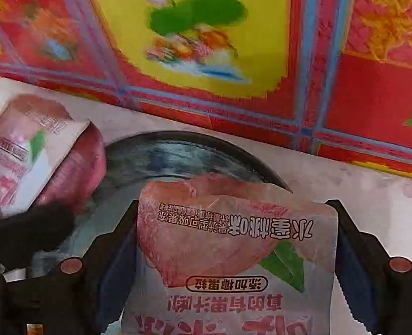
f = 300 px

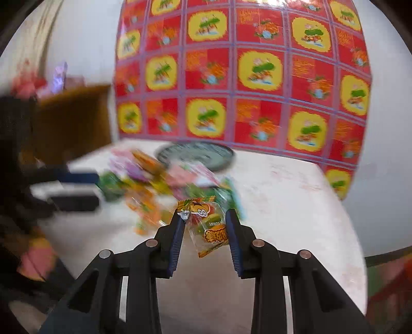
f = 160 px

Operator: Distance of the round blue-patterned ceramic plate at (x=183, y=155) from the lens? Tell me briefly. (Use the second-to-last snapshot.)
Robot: It's 187 millimeters away.
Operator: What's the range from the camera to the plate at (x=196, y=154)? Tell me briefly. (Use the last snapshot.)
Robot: Close to 376 millimeters.
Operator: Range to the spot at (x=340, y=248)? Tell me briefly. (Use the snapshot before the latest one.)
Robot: Close to 92 millimeters.
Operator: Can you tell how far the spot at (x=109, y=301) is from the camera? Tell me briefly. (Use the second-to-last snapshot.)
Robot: Close to 78 millimeters.
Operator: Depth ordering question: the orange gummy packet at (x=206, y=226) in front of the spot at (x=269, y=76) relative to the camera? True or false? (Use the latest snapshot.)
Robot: true
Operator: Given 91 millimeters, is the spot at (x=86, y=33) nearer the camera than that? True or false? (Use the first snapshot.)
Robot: false
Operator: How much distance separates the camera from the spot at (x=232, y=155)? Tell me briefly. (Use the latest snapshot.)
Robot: I'd estimate 344 millimeters.
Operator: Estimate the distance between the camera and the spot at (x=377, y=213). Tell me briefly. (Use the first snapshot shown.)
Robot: The spot at (x=377, y=213) sits about 160 millimeters away.
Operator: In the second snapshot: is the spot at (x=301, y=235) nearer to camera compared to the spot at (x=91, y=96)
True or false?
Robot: true
